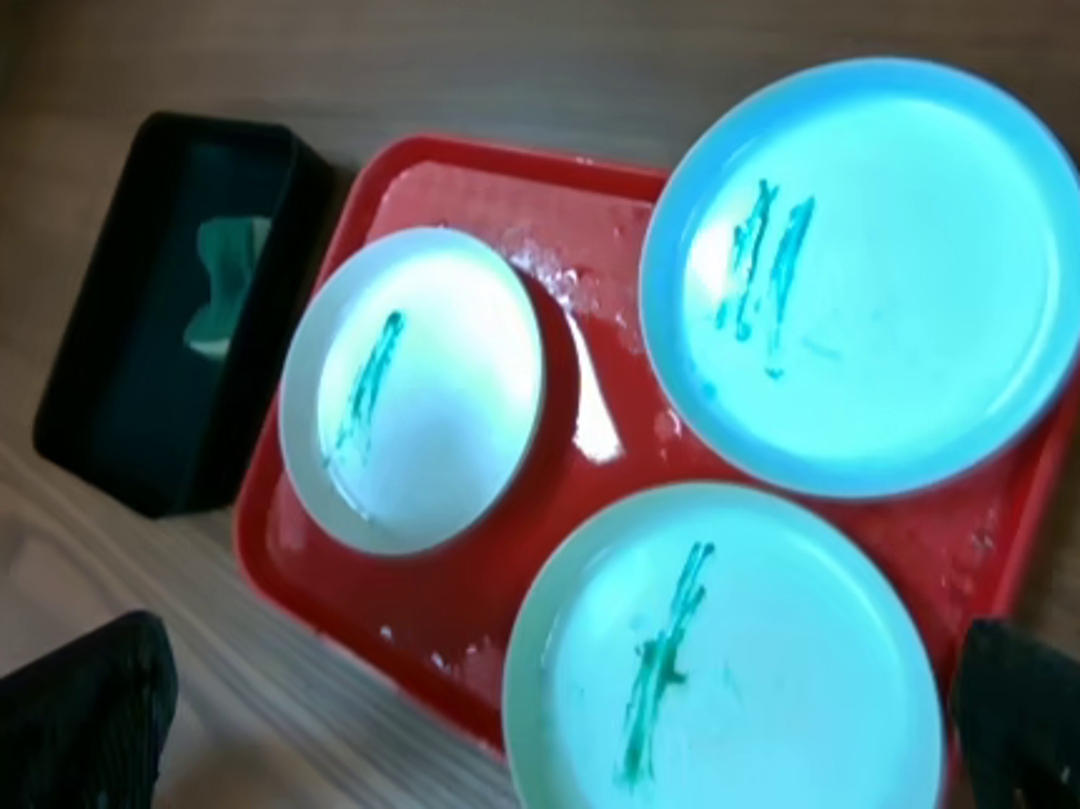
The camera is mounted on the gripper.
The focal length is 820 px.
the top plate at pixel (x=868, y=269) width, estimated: 7.2 inches
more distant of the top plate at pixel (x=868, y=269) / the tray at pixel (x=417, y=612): the tray
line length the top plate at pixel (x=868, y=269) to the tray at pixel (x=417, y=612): 11.5 inches
